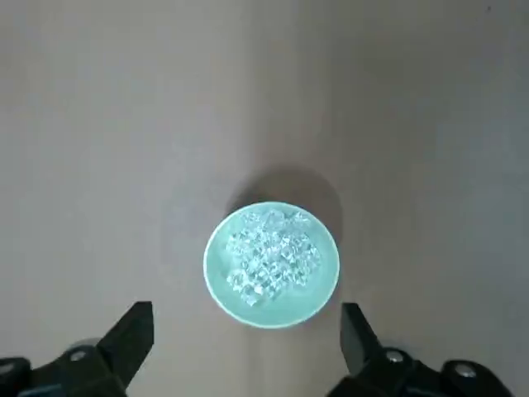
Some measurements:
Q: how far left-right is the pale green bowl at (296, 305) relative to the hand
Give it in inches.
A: 1.5 right
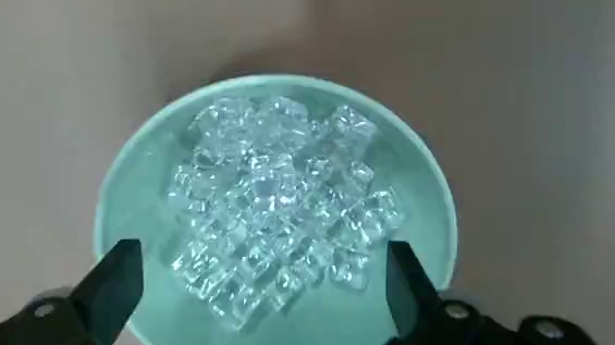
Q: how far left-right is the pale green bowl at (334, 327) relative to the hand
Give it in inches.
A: 1.1 right
